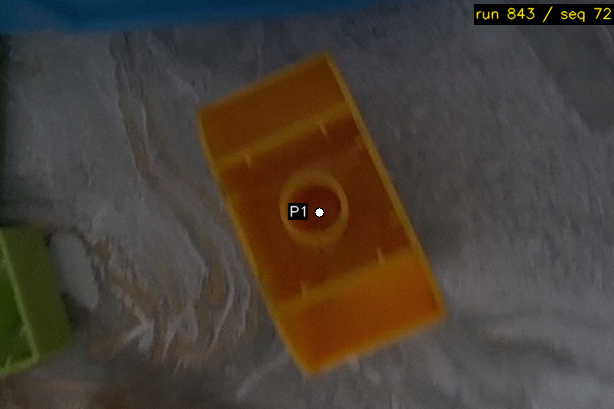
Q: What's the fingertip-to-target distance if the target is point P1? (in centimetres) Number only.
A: 5.0
